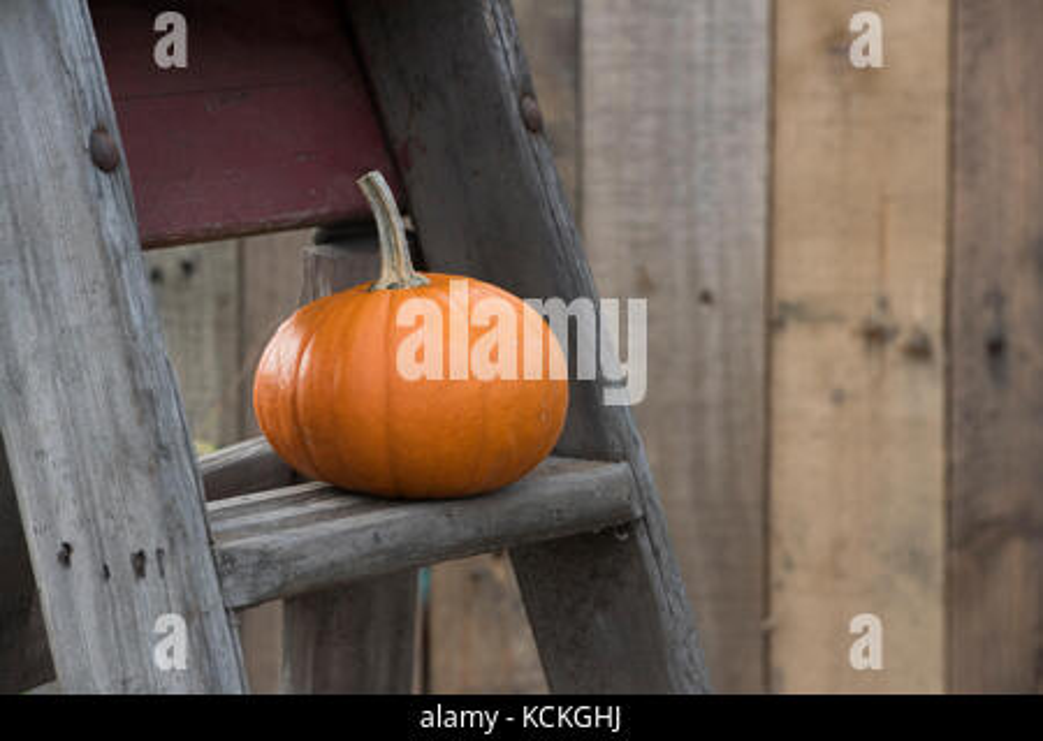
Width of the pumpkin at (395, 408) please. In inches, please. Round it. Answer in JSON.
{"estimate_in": 8}
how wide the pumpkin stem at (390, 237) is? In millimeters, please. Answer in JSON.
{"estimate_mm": 16}
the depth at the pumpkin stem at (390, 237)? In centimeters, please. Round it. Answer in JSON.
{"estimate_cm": 135}
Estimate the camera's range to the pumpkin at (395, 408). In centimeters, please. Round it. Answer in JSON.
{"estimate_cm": 129}
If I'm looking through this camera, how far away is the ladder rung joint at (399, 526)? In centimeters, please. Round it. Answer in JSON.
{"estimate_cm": 126}
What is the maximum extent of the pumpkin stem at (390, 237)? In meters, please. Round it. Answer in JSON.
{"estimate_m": 0.08}
